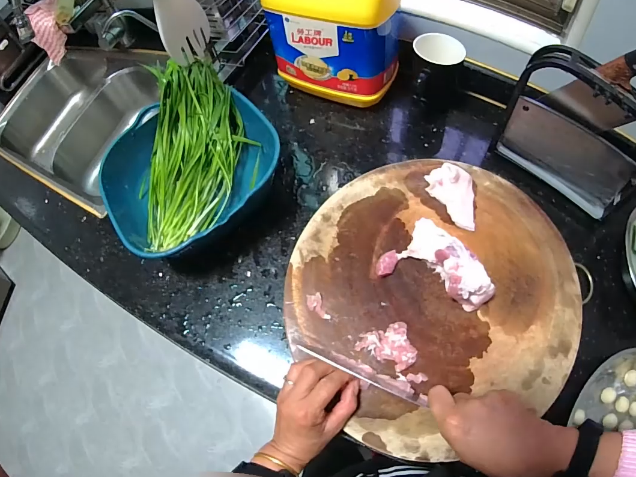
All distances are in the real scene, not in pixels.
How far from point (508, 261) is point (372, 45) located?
340mm

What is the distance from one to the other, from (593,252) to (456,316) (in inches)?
10.55

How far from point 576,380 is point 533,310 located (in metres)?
0.133

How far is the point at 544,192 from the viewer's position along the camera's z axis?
500mm

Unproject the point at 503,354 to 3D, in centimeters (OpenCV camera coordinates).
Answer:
(21.9, 13.4, 38.3)

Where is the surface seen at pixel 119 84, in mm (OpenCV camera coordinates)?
(-491, -389, 773)

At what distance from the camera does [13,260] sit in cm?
148.1

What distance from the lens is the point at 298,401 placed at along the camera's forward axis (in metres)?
0.342

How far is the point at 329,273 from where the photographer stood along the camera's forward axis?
442 mm

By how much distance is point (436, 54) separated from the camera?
0.477 m

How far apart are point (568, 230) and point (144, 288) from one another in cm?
64.7

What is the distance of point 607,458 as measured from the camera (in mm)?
182

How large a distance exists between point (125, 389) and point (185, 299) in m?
1.047

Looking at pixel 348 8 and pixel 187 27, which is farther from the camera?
pixel 187 27

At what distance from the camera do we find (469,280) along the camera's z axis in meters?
0.375

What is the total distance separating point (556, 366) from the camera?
1.189 feet

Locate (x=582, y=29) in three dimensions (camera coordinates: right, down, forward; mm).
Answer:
(383, -309, 371)

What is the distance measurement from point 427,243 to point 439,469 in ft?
0.841

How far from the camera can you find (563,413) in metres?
0.365
